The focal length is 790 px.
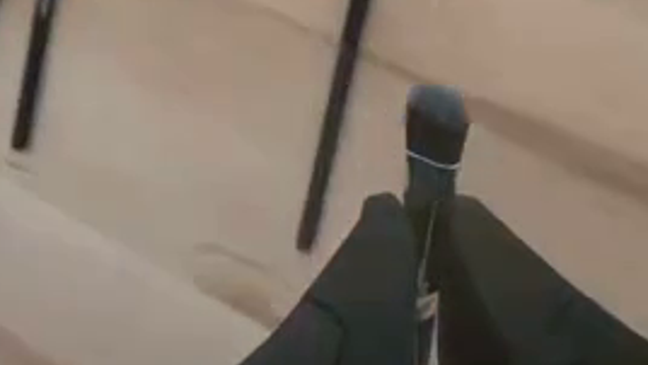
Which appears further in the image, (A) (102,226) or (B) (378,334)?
(A) (102,226)

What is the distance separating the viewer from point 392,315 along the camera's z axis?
7.2 cm

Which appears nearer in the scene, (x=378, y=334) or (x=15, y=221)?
(x=378, y=334)

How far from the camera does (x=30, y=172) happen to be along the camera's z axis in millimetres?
272

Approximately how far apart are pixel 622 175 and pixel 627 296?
3.6 centimetres

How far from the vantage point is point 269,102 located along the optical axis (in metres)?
0.260

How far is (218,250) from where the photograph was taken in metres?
0.255

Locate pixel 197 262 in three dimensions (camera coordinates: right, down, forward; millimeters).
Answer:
(-40, 25, 256)

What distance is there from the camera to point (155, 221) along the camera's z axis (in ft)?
0.855

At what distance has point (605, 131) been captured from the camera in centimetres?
23.9

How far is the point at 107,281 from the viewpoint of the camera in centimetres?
26.0

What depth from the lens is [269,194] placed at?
0.255m

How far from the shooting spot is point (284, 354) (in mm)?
65

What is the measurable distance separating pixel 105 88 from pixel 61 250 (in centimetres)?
5.6

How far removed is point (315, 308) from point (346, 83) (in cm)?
18.8

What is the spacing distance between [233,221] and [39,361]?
0.076 m

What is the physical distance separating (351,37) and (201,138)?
2.37 inches

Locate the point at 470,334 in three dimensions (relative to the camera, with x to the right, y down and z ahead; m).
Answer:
(0.015, 0.015, 0.080)

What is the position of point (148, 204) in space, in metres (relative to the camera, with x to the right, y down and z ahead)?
(-0.058, 0.007, 0.262)

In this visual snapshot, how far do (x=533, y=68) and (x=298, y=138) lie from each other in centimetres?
7.9
